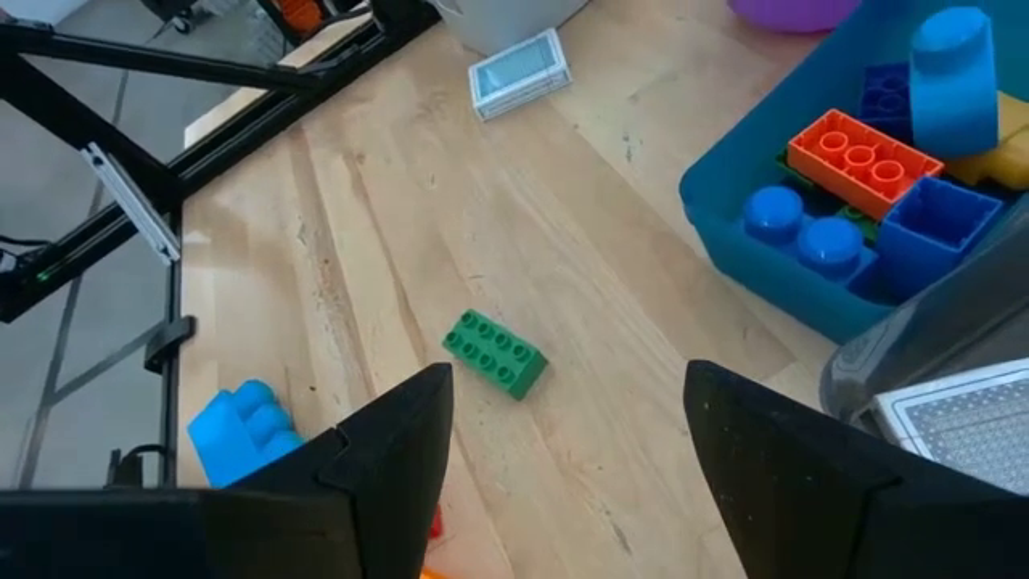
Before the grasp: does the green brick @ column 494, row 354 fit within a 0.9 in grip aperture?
no
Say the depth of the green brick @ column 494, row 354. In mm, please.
It's roughly 324 mm from the lens.
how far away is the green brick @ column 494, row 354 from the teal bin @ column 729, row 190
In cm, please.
Around 16.9 cm.
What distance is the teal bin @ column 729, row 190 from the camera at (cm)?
I'd say 29.7 cm.
